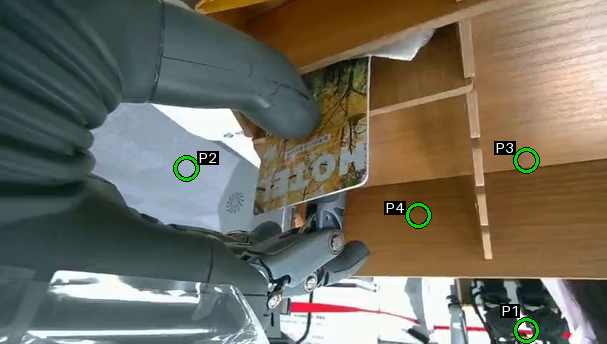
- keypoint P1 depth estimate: 5.0 ft
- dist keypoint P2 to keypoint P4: 7.1 ft
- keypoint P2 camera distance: 7.2 ft
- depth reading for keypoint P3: 0.6 ft
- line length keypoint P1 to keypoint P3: 6.0 ft
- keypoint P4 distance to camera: 0.7 ft
